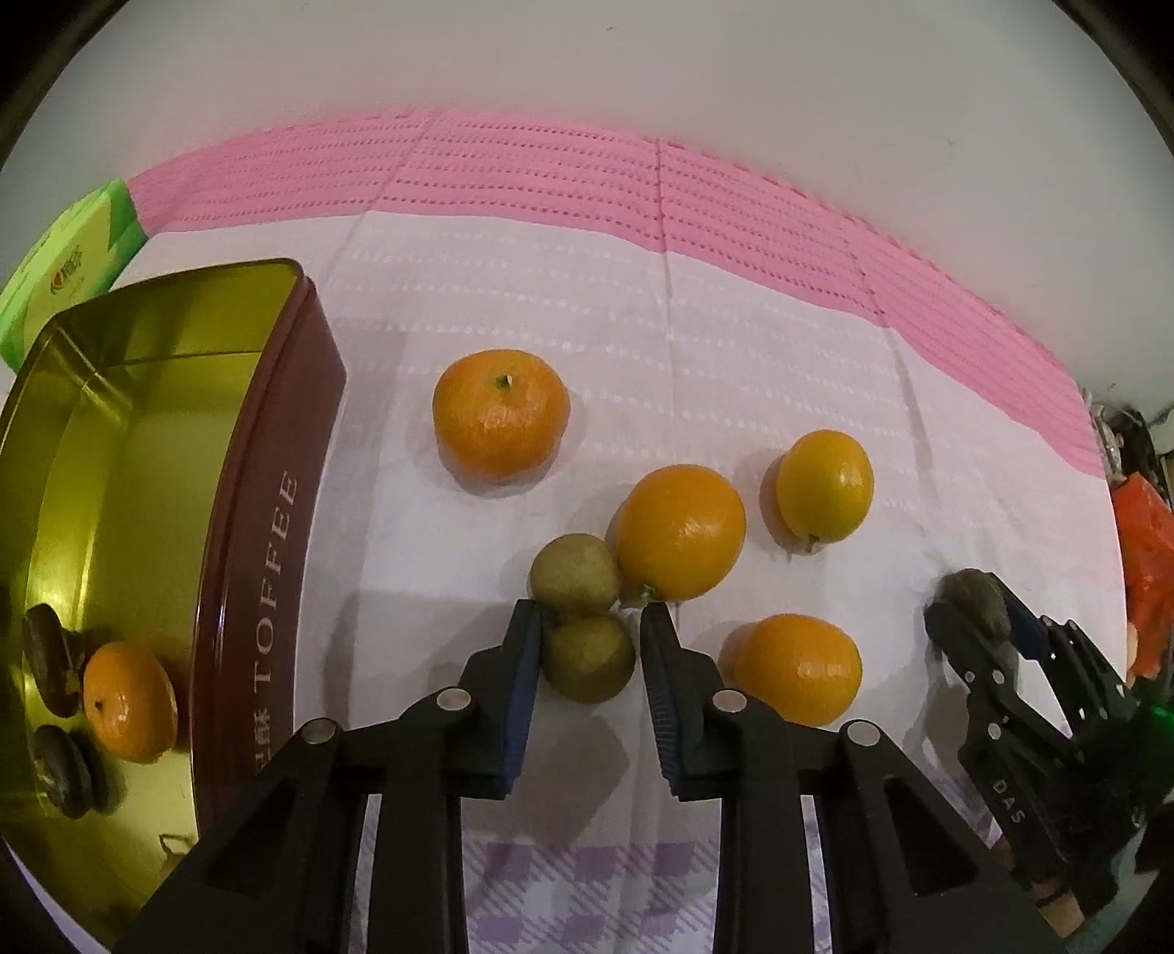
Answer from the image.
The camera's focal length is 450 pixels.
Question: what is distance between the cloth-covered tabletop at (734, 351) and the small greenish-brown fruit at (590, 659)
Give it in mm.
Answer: around 141 millimetres

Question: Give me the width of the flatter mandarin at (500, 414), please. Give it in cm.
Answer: around 3.8 centimetres

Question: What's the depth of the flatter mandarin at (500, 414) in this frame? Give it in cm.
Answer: around 11.5 centimetres

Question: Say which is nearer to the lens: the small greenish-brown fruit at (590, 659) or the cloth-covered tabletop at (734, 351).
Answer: the small greenish-brown fruit

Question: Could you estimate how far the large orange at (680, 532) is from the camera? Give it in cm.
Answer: around 11.0 centimetres

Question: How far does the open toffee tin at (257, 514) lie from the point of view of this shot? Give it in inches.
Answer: around 3.5 inches

